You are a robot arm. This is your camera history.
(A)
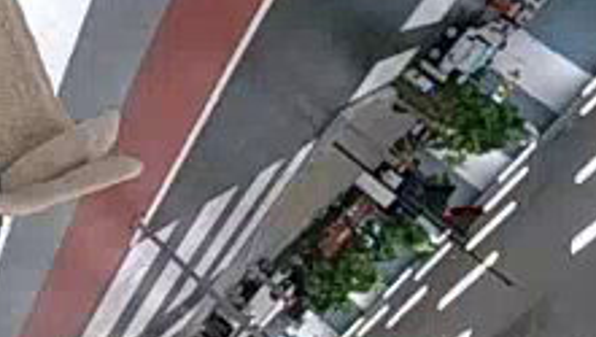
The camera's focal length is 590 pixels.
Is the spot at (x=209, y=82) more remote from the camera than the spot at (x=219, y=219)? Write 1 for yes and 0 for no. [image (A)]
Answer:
0
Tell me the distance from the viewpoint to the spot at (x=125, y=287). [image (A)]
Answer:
4.44 meters
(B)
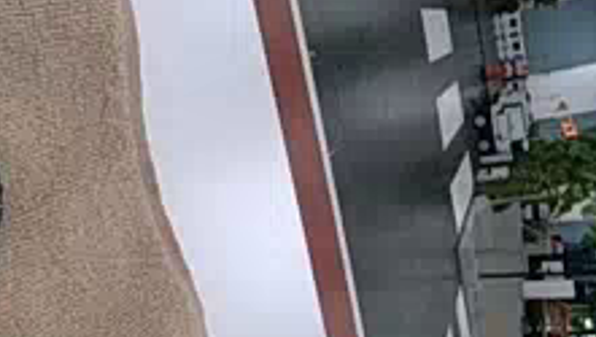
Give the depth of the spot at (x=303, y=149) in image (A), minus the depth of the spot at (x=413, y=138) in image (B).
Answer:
1.27 meters
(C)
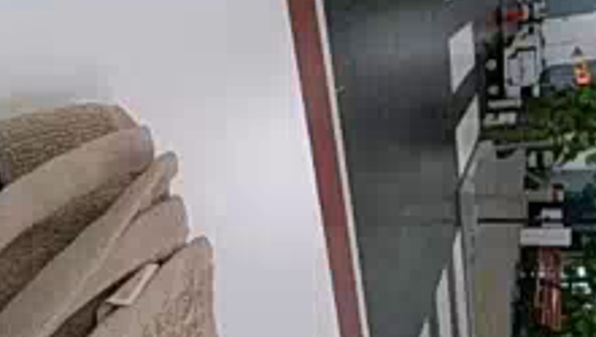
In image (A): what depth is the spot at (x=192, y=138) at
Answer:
3.60 meters
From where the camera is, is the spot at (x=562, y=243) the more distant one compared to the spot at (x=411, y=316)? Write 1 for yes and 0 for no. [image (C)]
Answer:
1
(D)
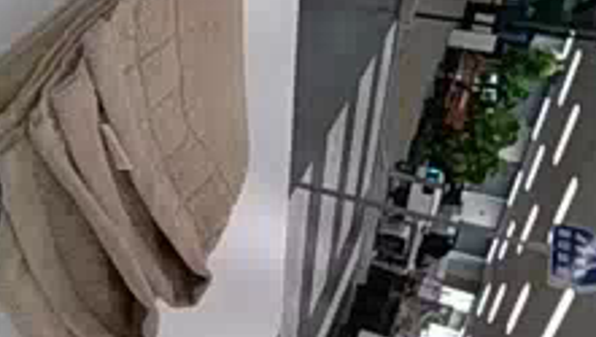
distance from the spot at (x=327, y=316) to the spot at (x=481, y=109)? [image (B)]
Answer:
7.86 meters
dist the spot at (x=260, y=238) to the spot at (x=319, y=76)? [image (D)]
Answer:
3.60 meters
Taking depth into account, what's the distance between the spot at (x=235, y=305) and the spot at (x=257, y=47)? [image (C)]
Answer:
0.18 meters
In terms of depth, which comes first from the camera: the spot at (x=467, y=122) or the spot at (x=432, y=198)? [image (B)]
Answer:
the spot at (x=432, y=198)
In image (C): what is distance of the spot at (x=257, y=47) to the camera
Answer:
0.41 meters
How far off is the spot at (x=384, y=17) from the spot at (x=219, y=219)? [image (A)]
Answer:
2.36 meters
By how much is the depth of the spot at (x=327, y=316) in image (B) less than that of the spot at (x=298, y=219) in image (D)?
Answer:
1.61 meters
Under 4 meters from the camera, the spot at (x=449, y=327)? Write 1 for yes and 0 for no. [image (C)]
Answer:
0
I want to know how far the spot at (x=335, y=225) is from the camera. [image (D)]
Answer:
6.06 meters
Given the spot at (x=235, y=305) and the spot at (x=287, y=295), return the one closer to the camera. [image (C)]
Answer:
the spot at (x=235, y=305)
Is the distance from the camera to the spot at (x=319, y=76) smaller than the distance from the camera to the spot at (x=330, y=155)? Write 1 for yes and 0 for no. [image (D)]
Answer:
1
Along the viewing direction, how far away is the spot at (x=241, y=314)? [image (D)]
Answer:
0.68 meters
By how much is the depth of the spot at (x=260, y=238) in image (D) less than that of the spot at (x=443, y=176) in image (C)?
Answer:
5.19 meters
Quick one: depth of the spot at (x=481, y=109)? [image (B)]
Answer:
10.12 meters
